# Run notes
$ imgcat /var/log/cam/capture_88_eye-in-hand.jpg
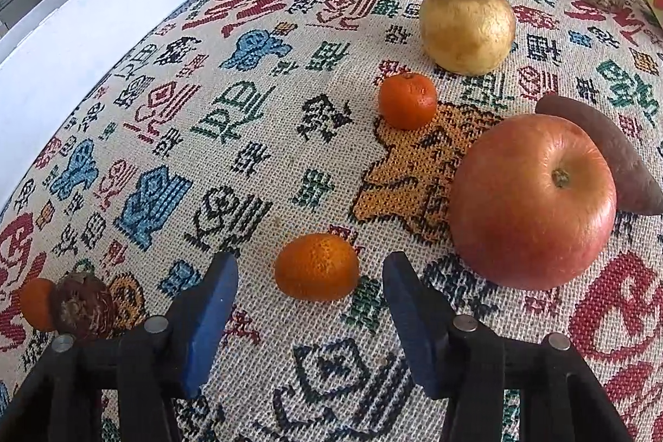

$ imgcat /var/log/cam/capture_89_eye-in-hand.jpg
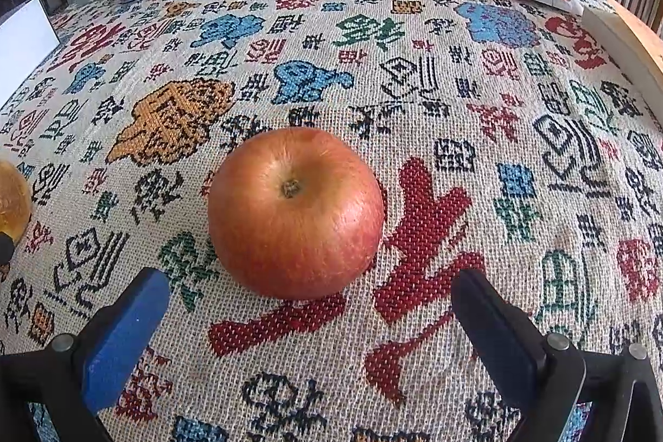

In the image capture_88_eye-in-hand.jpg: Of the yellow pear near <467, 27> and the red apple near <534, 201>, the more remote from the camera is the yellow pear.
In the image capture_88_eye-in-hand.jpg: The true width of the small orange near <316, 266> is 3.2 centimetres.
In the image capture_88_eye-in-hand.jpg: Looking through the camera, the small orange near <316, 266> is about 11.3 centimetres away.
